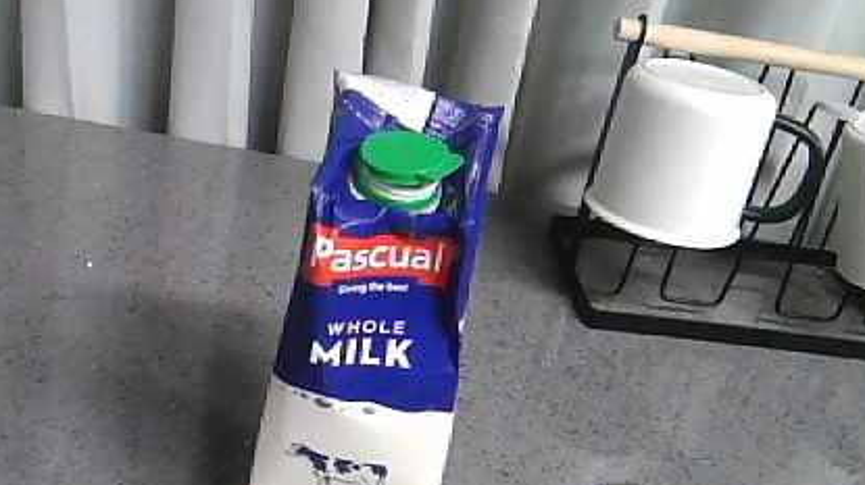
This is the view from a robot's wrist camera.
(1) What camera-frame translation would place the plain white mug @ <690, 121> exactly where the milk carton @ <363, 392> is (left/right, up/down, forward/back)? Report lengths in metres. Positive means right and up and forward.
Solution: (-0.171, -0.134, -0.212)
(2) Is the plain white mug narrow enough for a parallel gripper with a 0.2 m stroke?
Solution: Yes.
